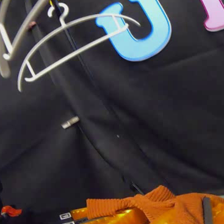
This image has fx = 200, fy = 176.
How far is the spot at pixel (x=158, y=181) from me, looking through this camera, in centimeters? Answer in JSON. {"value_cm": 102.9}
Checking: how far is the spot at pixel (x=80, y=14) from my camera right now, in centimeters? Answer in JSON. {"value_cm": 79.9}
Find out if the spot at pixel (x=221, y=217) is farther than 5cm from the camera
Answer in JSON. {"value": true}
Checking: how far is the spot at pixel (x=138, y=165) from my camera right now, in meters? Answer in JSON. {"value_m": 1.036}
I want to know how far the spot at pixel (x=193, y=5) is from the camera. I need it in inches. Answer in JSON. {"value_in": 19.2}
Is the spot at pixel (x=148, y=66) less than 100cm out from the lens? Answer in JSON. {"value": true}
